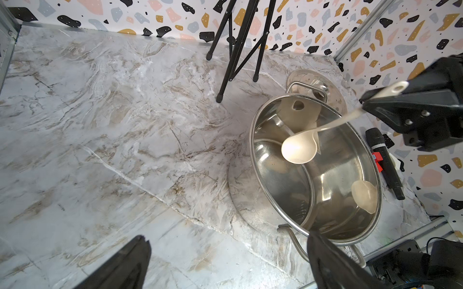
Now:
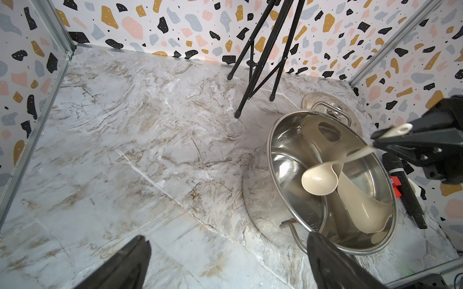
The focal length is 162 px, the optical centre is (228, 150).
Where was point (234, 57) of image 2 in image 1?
[212, 33]
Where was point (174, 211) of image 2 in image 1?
[156, 208]
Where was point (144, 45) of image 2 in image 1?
[106, 21]
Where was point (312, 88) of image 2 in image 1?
[297, 66]
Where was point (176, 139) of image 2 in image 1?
[153, 130]
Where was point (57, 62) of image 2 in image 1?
[1, 46]
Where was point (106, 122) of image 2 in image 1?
[69, 116]
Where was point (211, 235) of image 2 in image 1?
[197, 229]
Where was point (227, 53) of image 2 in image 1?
[204, 29]
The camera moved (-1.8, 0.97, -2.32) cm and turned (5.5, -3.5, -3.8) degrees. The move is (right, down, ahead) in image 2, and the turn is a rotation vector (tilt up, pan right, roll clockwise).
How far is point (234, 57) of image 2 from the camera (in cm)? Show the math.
In image 1: (212, 33)
Lens distortion: small, but non-square pixels can throw off triangulation
Estimated depth ~ 64.3 cm
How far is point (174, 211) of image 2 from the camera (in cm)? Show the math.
In image 1: (156, 208)
Lens distortion: small
Without the rotation = (156, 208) rotated by (-5.5, 3.5, 3.8) degrees = (161, 220)
Disparity in x = 161 - 174 = -13 px
Pixels from centre = 161 - 228 = -67 px
Depth = (focal length * move right - pixels from centre * move ahead) / disparity = (162 * (-1.8) - (-67) * (-2.32)) / (-13) = (-291.6 - 155.44) / (-13) = -447.04 / (-13) = 34.4 cm
